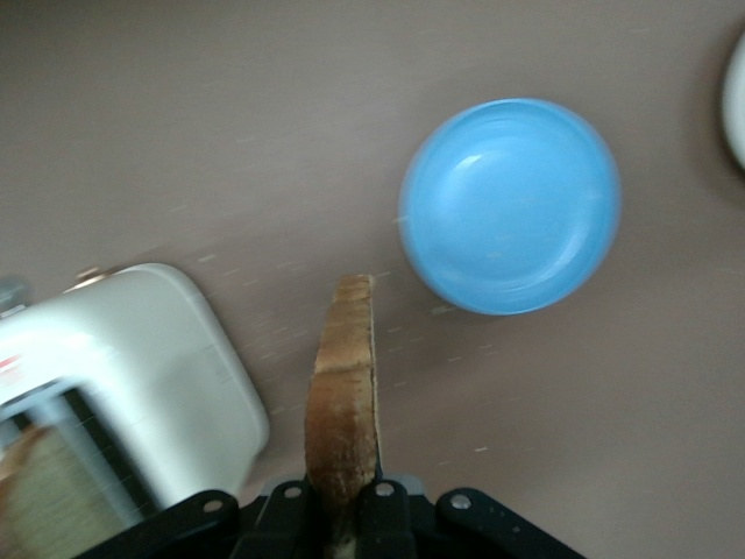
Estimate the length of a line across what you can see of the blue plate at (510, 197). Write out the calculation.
True span ≈ 20.0 cm
Opposite edges: (509, 99), (509, 313)
Apparent span = 313 - 99 = 214 px
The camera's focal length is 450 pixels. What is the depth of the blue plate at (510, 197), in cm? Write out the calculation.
Depth = focal length × true span / apparent span = 450 × 20.0 / 214 = 42.1 cm
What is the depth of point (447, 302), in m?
0.462
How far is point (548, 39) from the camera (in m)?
0.412
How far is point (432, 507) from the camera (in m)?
0.117
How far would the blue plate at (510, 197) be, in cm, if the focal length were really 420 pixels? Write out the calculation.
Depth = focal length × true span / apparent span = 420 × 20.0 / 214 = 39.3 cm
